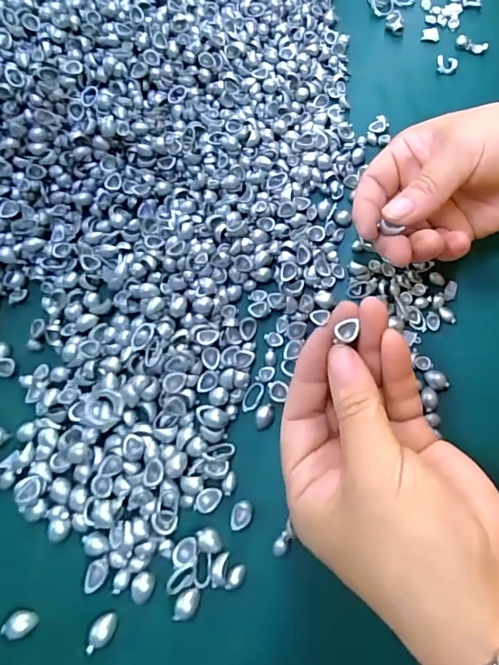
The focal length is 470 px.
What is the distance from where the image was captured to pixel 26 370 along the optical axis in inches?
12.25

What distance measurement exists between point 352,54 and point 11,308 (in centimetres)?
29.7

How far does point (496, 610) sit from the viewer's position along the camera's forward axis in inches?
6.92

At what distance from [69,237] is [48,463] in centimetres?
13.1

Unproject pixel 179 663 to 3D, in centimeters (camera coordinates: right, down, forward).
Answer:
(-2.5, 13.6, 26.5)

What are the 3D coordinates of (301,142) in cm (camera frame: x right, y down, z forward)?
(3.5, -13.3, 30.4)

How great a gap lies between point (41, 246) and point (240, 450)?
0.176 meters

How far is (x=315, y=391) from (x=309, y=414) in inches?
0.40

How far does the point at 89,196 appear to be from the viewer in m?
0.320

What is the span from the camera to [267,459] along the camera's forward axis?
0.275 metres

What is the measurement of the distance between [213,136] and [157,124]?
4.0 cm

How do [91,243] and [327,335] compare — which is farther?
[91,243]

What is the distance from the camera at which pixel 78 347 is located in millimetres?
298

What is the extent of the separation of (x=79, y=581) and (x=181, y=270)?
155 mm

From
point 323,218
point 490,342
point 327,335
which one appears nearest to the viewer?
point 327,335

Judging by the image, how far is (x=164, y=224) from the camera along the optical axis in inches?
12.18

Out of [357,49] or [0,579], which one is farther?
[357,49]

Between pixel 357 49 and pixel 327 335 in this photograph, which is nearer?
pixel 327 335

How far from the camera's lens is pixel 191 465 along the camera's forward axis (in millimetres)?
276

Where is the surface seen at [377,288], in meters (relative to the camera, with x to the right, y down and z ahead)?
(0.078, -0.029, 0.278)

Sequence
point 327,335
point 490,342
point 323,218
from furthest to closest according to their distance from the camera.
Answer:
1. point 323,218
2. point 490,342
3. point 327,335

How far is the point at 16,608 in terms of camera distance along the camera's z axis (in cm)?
28.3

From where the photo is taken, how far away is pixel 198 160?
0.314 meters
